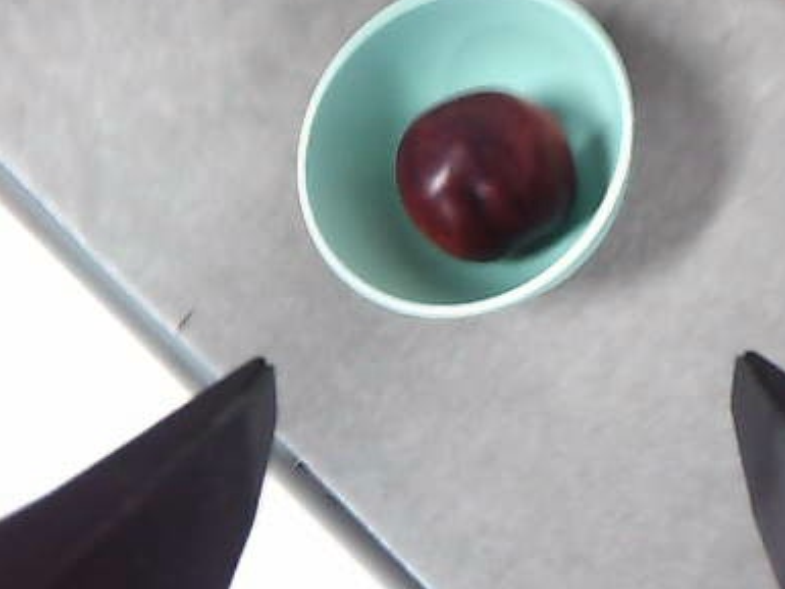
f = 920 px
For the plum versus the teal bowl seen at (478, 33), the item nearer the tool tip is the plum.
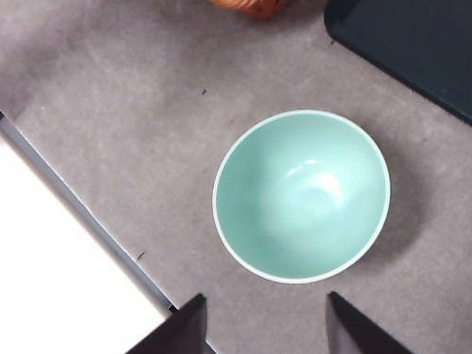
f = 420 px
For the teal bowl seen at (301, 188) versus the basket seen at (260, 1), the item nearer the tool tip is the teal bowl.
